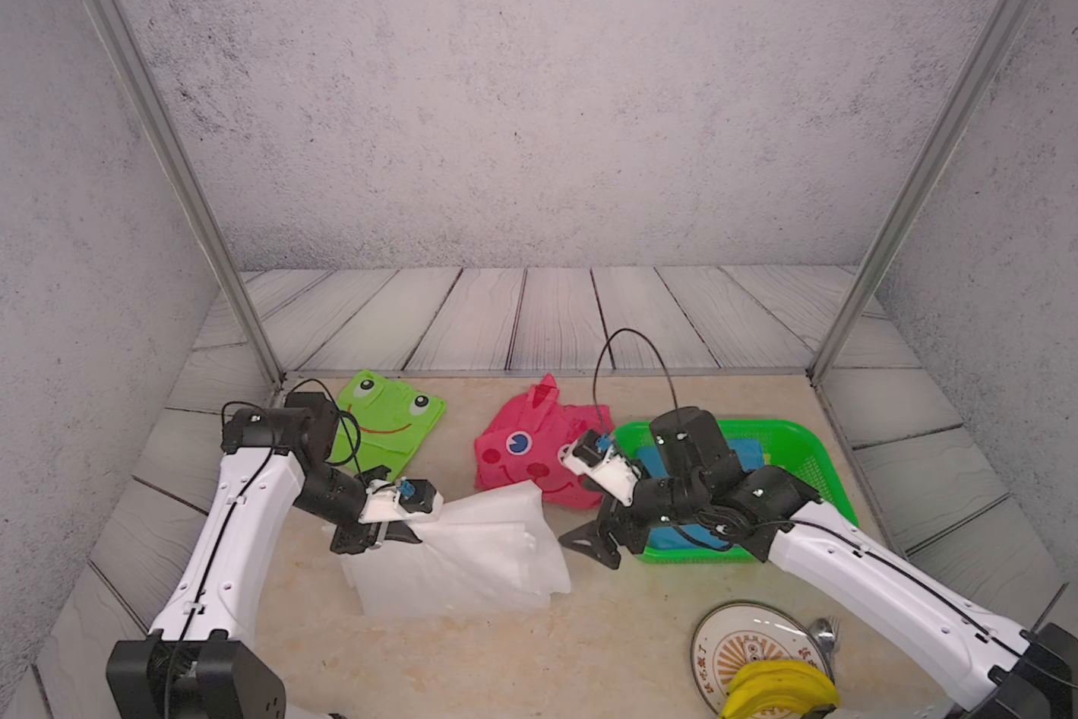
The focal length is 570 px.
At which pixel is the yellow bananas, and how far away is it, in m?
(781, 680), 0.759 m
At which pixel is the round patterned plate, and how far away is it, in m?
(731, 637), 0.865 m
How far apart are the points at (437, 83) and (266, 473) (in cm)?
63.8
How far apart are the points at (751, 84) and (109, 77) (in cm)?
90.1
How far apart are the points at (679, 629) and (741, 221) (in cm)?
69.7
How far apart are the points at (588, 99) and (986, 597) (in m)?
0.94
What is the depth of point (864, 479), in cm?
111.2
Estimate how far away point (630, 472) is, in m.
0.70
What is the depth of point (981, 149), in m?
0.83
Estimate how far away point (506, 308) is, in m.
1.14
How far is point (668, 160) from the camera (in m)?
0.93
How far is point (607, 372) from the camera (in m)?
1.27
